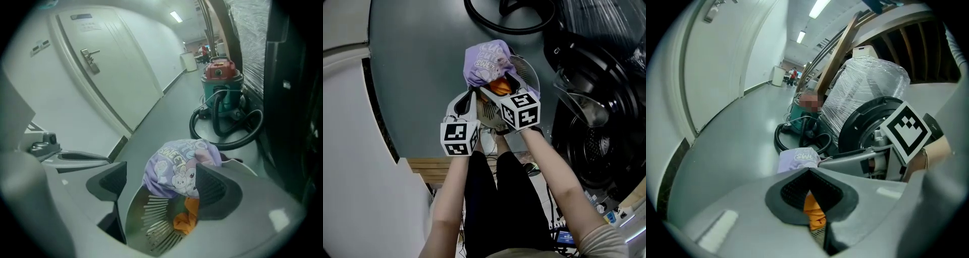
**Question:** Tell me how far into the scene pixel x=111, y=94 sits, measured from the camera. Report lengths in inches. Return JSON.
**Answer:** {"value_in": 27.8}

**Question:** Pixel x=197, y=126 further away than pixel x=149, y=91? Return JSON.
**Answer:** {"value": false}

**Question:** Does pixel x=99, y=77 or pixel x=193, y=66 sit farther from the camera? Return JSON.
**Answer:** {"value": "pixel x=193, y=66"}

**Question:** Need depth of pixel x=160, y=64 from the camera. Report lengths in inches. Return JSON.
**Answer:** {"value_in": 54.7}

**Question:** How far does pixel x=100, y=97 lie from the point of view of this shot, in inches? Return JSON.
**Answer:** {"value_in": 24.5}

